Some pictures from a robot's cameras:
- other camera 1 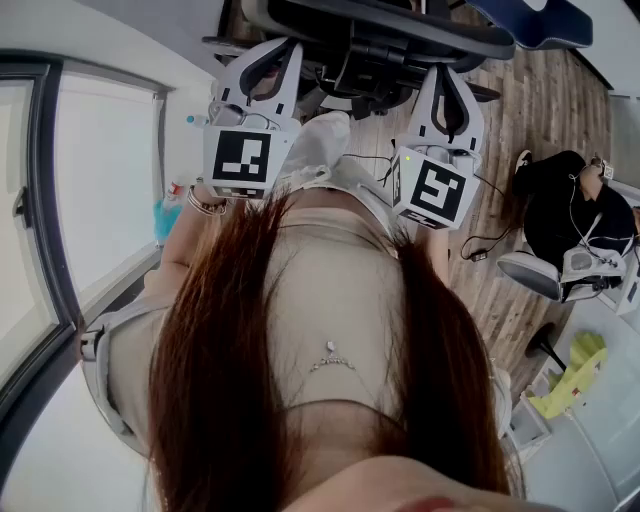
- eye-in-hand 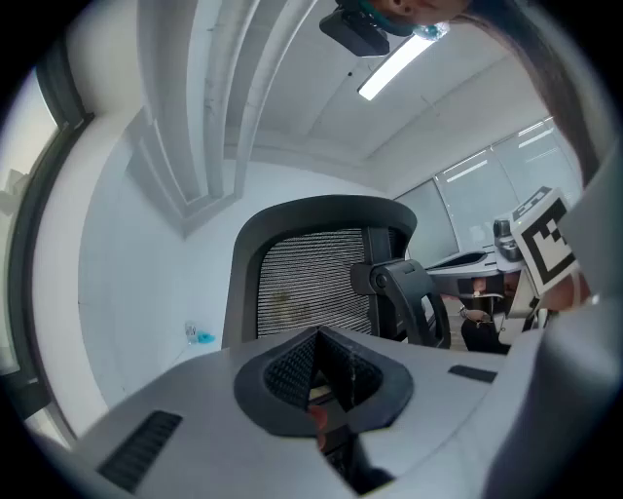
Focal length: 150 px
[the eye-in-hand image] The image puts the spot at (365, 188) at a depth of 2.15m.
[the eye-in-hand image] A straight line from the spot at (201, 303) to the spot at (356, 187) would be 2.31m long.
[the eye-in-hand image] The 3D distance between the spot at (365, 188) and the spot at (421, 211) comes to 0.98m.
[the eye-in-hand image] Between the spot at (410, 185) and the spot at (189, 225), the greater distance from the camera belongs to the spot at (410, 185).
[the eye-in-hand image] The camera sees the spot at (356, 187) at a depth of 2.05m.
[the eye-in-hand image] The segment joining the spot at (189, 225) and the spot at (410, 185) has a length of 2.89m.
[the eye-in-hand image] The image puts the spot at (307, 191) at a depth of 1.61m.
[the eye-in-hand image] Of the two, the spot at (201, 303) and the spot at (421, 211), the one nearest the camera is the spot at (201, 303).
